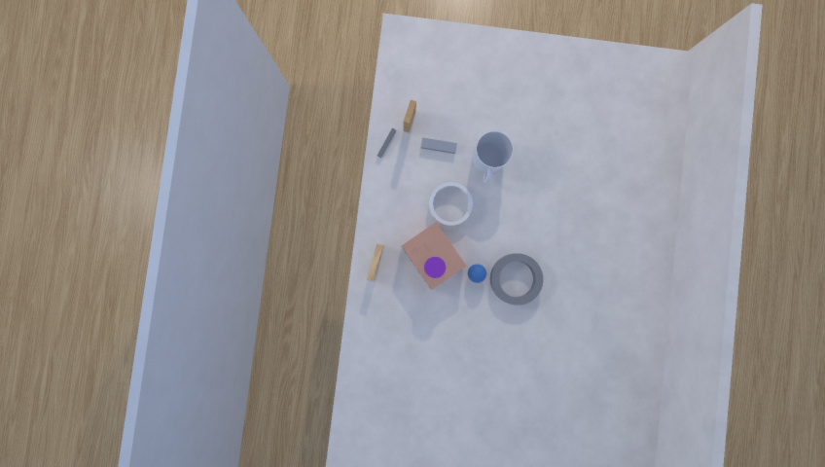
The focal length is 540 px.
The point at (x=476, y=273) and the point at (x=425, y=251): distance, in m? approx. 0.12 meters
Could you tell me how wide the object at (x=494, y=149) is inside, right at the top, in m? approx. 0.07 meters
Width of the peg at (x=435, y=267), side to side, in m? approx. 0.04 meters
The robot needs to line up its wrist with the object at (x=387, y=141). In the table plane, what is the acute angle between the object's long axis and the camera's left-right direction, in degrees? approx. 62°
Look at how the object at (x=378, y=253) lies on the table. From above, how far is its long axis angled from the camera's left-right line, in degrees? approx. 74°
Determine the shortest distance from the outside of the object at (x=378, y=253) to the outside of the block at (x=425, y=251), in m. approx. 0.04 meters
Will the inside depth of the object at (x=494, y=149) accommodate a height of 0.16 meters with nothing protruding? nope
